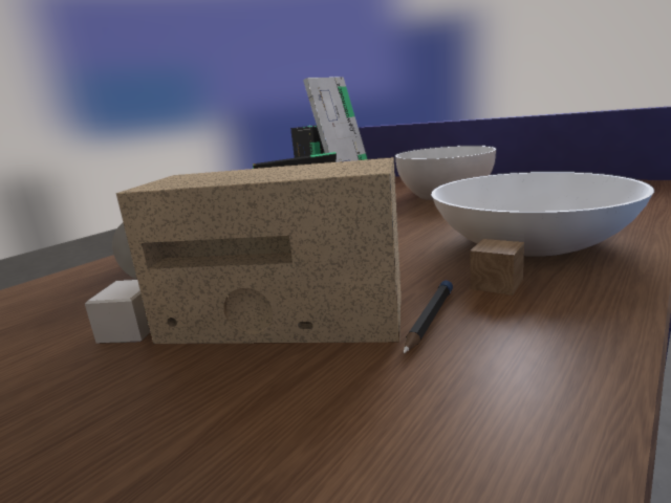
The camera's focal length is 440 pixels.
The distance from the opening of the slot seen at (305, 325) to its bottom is 0.8 cm.
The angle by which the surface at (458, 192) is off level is 65 deg.
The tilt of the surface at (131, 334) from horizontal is 90 deg.
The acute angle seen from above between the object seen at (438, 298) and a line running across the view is 63 deg.
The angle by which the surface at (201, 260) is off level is 2 deg.
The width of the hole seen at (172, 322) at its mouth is 0.7 cm.
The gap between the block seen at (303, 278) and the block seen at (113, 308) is 1.0 cm.
